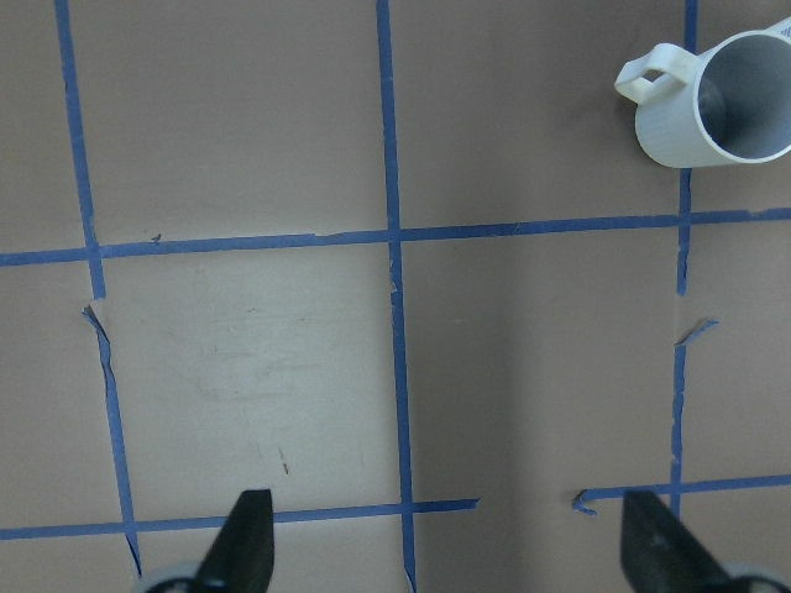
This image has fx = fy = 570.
Seen from the wrist camera, the cup sits off the gripper axis vertically, at 18 centimeters up.
For alignment with the cup, the direction of travel is right.
Along the tool axis, the cup sits beyond the tool tip by 32 centimeters.
